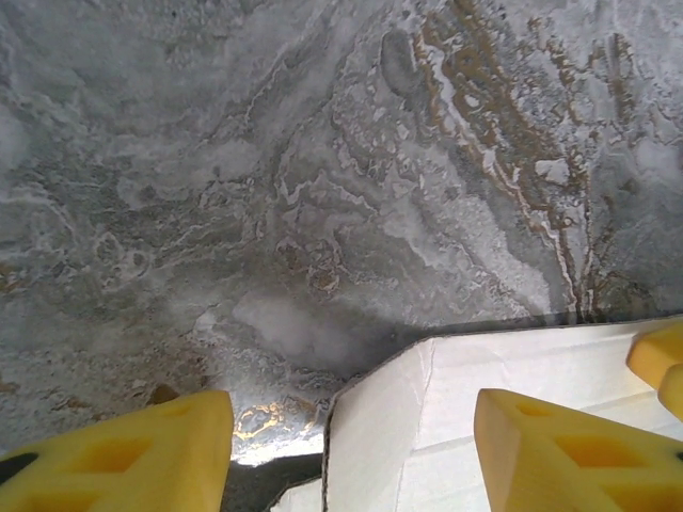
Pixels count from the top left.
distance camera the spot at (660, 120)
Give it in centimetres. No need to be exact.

16 centimetres.

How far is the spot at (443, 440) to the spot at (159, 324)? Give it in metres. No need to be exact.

0.10 metres.

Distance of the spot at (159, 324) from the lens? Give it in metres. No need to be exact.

0.09 metres.

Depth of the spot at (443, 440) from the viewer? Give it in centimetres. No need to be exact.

14 centimetres.

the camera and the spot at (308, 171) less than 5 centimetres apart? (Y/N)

N.

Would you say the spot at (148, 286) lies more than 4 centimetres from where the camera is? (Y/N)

Y.

